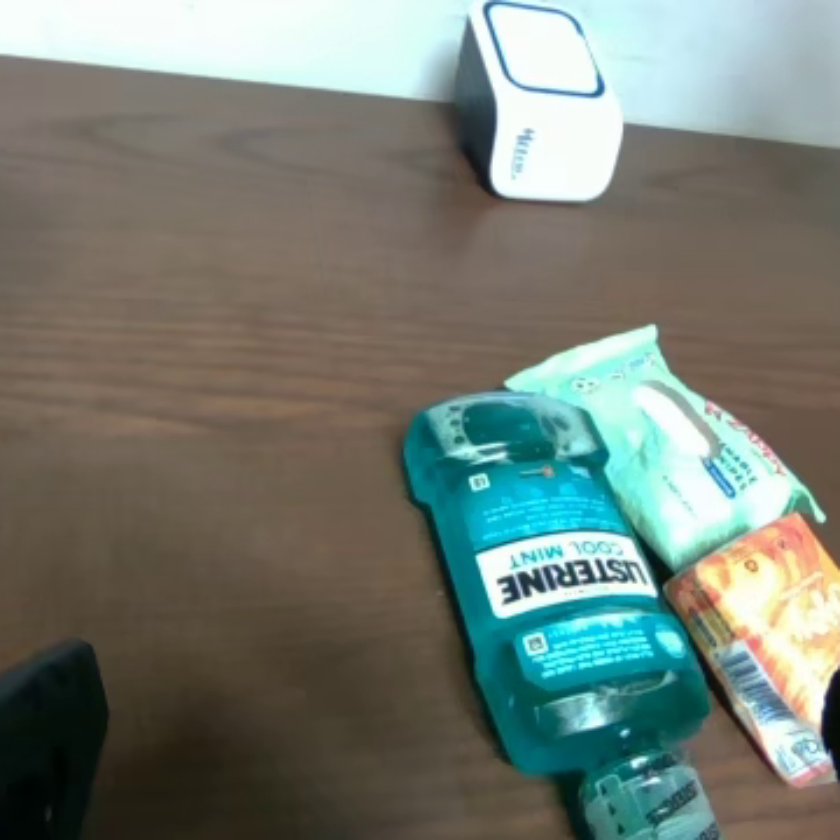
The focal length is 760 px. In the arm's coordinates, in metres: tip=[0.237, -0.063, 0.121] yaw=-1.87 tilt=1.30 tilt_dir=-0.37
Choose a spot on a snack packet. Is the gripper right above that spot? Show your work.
Snack packet: pixel (773, 614)
Spot straight below the gripper: below the picture
Gap right in the picture ≈ 0.122 m
Gap up in the picture ≈ 0.087 m
Picture right, in the arm's axes = (cos(yaw), sin(yaw)) = (cos(-1.87), sin(-1.87)) = (-0.295, -0.956)
Picture up, in the arm's axes = (-sin(yaw), cos(yaw)) = (0.956, -0.295)
Move = gap right × picture right + gap up × picture up = 0.122 × (-0.295, -0.956) + 0.087 × (0.956, -0.295) = (0.047, -0.142) m
New position = tip + move = (0.237, -0.063) + (0.047, -0.142) = (0.284, -0.205) m
Length of the move = √(0.047² + (-0.142)²) = 0.150 m
Lined up (within 0.02 m)? 0.150 ≥ 0.02, so no
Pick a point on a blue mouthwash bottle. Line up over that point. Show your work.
Blue mouthwash bottle: pixel (586, 666)
Spot straight below the gripper: below the picture
Gap right in the picture ≈ 0.058 m
Gap up in the picture ≈ 0.063 m
Picture right, in the arm's axes = (cos(yaw), sin(yaw)) = (cos(-1.87), sin(-1.87)) = (-0.295, -0.956)
Picture up, in the arm's axes = (-sin(yaw), cos(yaw)) = (0.956, -0.295)
Move = gap right × picture right + gap up × picture up = 0.058 × (-0.295, -0.956) + 0.063 × (0.956, -0.295) = (0.043, -0.074) m
New position = tip + move = (0.237, -0.063) + (0.043, -0.074) = (0.280, -0.137) m
Length of the move = √(0.043² + (-0.074)²) = 0.086 m
Already lined up (within 0.02 m)? 0.086 ≥ 0.02, so no
